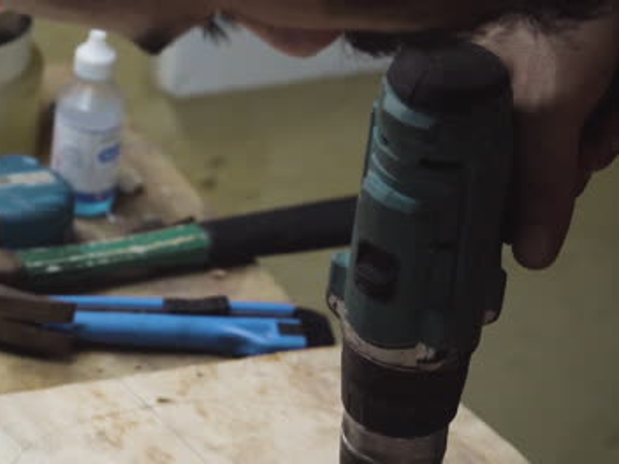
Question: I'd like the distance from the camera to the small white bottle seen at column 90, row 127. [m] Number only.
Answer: 1.25

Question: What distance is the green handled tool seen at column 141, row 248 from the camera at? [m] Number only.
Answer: 1.20

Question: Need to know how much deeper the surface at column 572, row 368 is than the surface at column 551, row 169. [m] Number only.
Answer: 0.70

